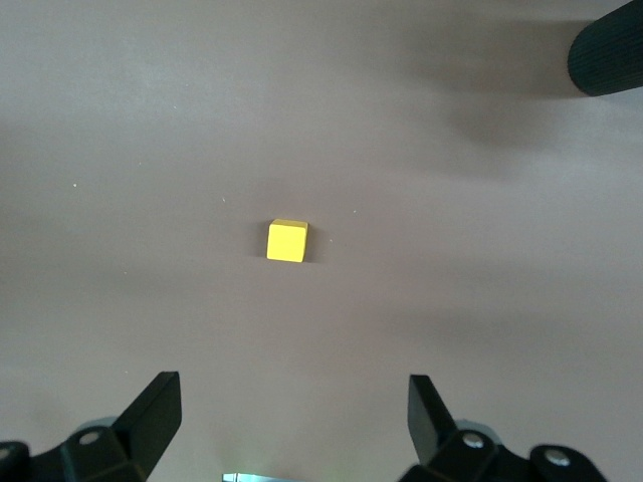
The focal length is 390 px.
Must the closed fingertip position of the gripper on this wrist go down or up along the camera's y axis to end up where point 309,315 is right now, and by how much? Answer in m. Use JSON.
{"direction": "down", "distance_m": 0.054}

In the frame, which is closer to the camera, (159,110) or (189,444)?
(159,110)

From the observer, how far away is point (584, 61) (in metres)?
0.48

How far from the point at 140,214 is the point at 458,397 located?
0.58 meters

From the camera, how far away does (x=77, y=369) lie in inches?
25.02

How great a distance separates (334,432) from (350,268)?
0.29 meters

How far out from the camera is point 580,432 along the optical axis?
64.3cm

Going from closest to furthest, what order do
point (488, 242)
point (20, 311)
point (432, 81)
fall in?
point (432, 81), point (488, 242), point (20, 311)

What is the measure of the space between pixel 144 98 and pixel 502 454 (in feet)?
1.93

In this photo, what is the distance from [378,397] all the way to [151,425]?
22.30 inches

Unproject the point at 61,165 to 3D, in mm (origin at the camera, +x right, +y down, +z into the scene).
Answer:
(-382, -113, 561)

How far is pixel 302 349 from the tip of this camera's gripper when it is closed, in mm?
471

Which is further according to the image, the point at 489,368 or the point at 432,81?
the point at 489,368

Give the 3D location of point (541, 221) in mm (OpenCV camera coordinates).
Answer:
(319, -31, 568)

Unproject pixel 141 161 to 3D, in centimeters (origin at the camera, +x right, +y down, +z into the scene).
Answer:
(-26.4, -11.8, 55.8)

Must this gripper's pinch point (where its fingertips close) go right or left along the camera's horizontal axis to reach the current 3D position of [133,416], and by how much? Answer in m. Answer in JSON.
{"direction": "left", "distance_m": 0.047}

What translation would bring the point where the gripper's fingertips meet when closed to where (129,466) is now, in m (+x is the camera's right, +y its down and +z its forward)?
(-0.037, -0.005, -0.069)

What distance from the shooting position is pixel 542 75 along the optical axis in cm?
52.4

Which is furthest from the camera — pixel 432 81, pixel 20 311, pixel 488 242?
pixel 20 311

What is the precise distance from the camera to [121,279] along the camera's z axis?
59.9 cm

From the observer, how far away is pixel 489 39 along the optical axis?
1.689ft

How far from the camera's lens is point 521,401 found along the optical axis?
24.92 inches

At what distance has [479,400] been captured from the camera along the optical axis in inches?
24.96

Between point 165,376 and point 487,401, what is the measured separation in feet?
2.06

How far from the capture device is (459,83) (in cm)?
52.8

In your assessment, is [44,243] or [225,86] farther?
[44,243]

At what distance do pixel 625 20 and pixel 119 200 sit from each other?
2.187ft
